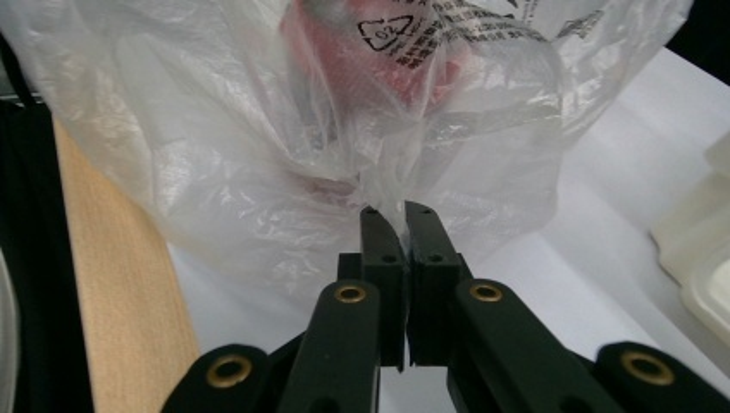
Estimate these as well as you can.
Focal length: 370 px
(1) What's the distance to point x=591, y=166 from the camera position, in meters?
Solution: 0.233 metres
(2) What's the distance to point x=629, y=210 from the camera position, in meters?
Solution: 0.212 metres
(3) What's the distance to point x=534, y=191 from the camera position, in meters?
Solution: 0.196 metres
